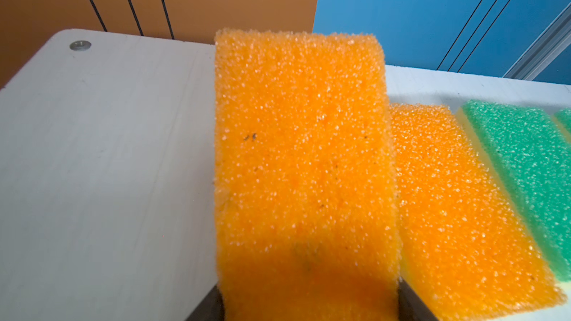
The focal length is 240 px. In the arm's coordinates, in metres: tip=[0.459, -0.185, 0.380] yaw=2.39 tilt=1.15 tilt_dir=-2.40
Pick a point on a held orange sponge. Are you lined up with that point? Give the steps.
Held orange sponge: at (303, 164)
Where the gripper would land if lowered straight down: (309, 291)
Offset right in the picture ≈ -0.010 m
Offset up in the picture ≈ 0.028 m
Picture right, in the arm's axes = (cos(yaw), sin(yaw)) = (cos(2.39), sin(2.39)) = (-0.731, 0.683)
Picture up, in the arm's axes = (-sin(yaw), cos(yaw)) = (-0.683, -0.731)
Move = offset right * picture right + offset up * picture up = -0.010 * (-0.731, 0.683) + 0.028 * (-0.683, -0.731) = (-0.012, -0.027) m
New position = tip + move = (0.459, -0.185) + (-0.012, -0.027) = (0.447, -0.212) m
Distance to move = sqrt((-0.012)^2 + (-0.027)^2) = 0.030 m
Lined up (within 0.02 m)? 0.030 >= 0.02, so no
